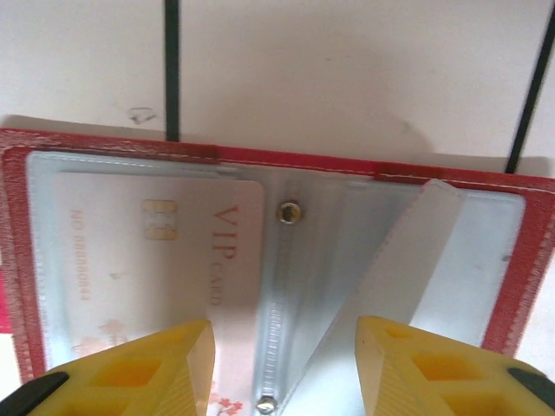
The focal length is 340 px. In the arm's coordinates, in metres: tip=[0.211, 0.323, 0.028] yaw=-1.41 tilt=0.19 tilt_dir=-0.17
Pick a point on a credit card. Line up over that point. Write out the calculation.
Credit card: pixel (130, 269)
Where the gripper would land: (282, 316)
Offset right in the image ≈ -0.042 m
Offset up in the image ≈ 0.018 m
Image right, in the arm's axes = (cos(yaw), sin(yaw)) = (cos(-1.41), sin(-1.41)) = (0.160, -0.987)
Image up, in the arm's axes = (-sin(yaw), cos(yaw)) = (0.987, 0.160)
Move = offset right × image right + offset up × image up = -0.042 × (0.160, -0.987) + 0.018 × (0.987, 0.160) = (0.011, 0.044) m
Goal = tip + move = (0.211, 0.323) + (0.011, 0.044) = (0.222, 0.367) m
Distance to move = √(0.011² + 0.044²) = 0.045 m
Already lined up (within 0.02 m)? 0.045 ≥ 0.02, so no
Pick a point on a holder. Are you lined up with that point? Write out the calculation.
Holder: pixel (531, 260)
Where the gripper would land: (282, 316)
Offset right in the image ≈ 0.077 m
Offset up in the image ≈ 0.013 m
Image right, in the arm's axes = (cos(yaw), sin(yaw)) = (cos(-1.41), sin(-1.41)) = (0.160, -0.987)
Image up, in the arm's axes = (-sin(yaw), cos(yaw)) = (0.987, 0.160)
Move = offset right × image right + offset up × image up = 0.077 × (0.160, -0.987) + 0.013 × (0.987, 0.160) = (0.025, -0.074) m
Goal = tip + move = (0.211, 0.323) + (0.025, -0.074) = (0.236, 0.249) m
Distance to move = √(0.025² + (-0.074)²) = 0.078 m
Lined up (within 0.02 m)? 0.078 ≥ 0.02, so no
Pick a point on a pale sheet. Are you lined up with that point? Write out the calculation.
Pale sheet: pixel (408, 277)
Where the gripper would land: (282, 316)
Offset right in the image ≈ 0.032 m
Offset up in the image ≈ 0.016 m
Image right, in the arm's axes = (cos(yaw), sin(yaw)) = (cos(-1.41), sin(-1.41)) = (0.160, -0.987)
Image up, in the arm's axes = (-sin(yaw), cos(yaw)) = (0.987, 0.160)
Move = offset right × image right + offset up × image up = 0.032 × (0.160, -0.987) + 0.016 × (0.987, 0.160) = (0.021, -0.029) m
Goal = tip + move = (0.211, 0.323) + (0.021, -0.029) = (0.232, 0.294) m
Distance to move = √(0.021² + (-0.029)²) = 0.036 m
Lined up (within 0.02 m)? 0.036 ≥ 0.02, so no
